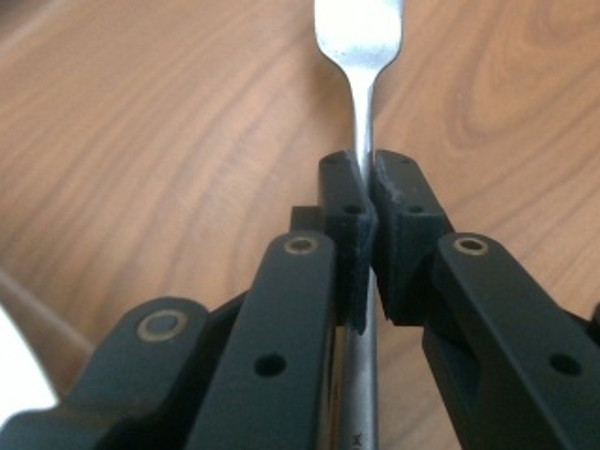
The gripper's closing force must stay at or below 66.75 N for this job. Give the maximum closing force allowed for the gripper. 66.75 N
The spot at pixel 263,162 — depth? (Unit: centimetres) 12.3
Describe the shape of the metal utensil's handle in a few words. long, slim and straight
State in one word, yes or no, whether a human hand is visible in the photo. No
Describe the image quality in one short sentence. The image is somewhat soft and grainy, but the main objects are easy to make out.
